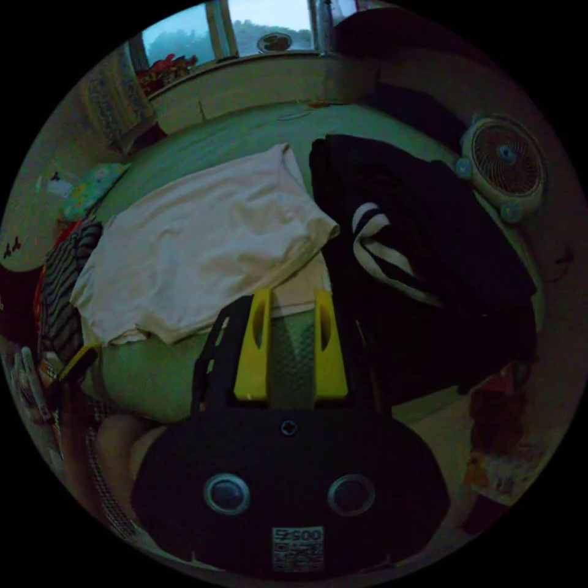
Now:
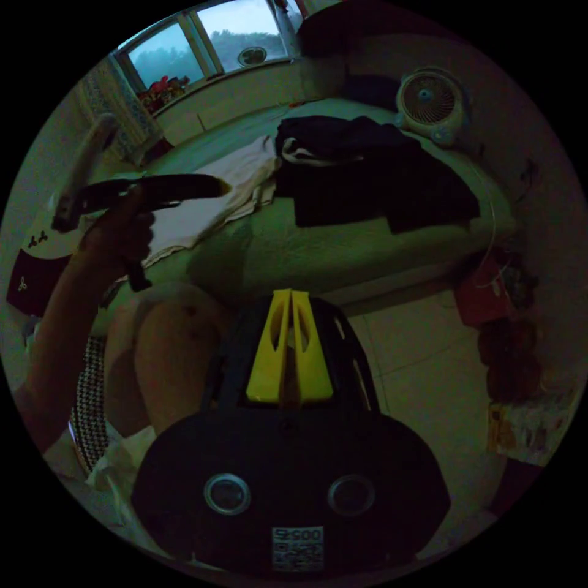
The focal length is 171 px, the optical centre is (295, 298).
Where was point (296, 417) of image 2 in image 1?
on the gripper
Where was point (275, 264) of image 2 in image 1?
hidden
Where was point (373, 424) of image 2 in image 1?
on the gripper
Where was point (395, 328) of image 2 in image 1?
hidden
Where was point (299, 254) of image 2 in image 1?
hidden
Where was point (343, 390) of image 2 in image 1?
on the gripper
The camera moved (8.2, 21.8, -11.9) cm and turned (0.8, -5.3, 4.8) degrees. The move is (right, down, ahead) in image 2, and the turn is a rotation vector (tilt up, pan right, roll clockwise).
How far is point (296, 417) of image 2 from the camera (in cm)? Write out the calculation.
Same point in image 1: it moves with the camera, so can't triangulate
Depth ≈ 4.8 cm
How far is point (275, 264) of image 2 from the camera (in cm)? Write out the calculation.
Same point in image 1: hidden, so can't triangulate
Depth ≈ 27.0 cm
